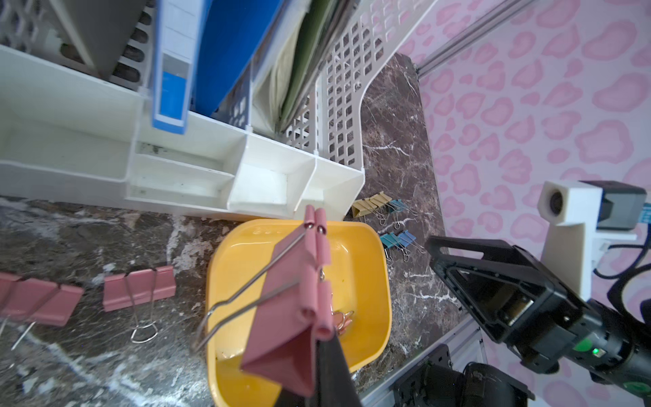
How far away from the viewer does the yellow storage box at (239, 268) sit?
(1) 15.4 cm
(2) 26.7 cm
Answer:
2
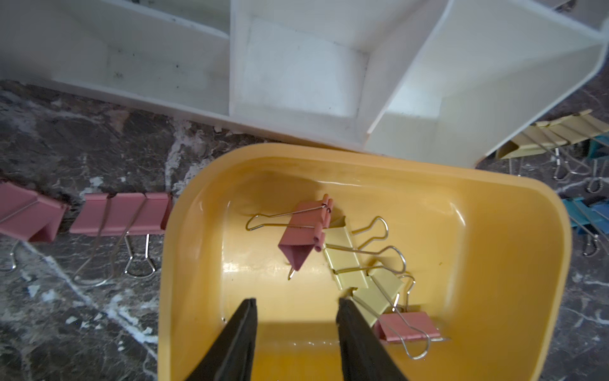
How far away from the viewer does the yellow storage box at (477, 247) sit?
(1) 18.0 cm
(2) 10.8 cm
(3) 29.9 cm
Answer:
1
